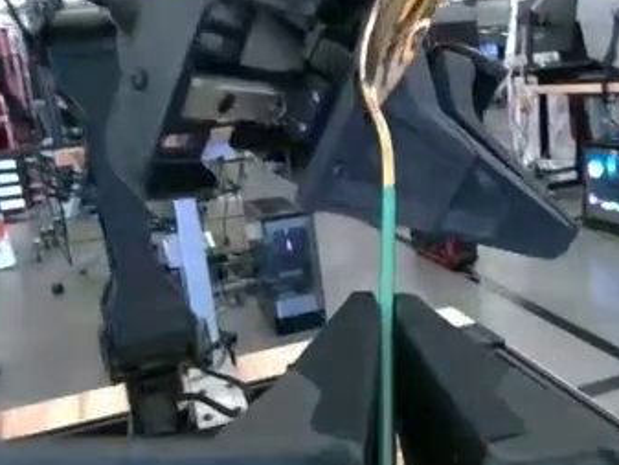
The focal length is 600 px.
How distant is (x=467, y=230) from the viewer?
0.184m

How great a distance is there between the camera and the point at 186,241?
84.67 inches

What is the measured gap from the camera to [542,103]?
421.4 cm

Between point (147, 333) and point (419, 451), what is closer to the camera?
point (419, 451)

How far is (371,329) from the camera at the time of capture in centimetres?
8.8

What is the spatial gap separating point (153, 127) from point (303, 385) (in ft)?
0.338

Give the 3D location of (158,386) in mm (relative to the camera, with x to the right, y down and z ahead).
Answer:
(-143, 147, 577)

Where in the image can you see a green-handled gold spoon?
[405, 0]

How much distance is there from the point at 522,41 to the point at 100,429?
4.214m

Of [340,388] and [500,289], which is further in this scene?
[500,289]

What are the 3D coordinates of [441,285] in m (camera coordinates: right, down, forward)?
(0.660, 0.263, 2.963)

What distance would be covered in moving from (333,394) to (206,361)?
1.981 feet

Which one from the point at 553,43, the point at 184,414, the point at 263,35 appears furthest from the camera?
the point at 553,43

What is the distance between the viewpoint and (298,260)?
2658 mm

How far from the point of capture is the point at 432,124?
6.87 inches

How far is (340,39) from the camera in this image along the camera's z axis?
17.6cm

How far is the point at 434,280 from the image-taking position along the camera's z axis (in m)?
3.064

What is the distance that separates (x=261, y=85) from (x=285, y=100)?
11 mm
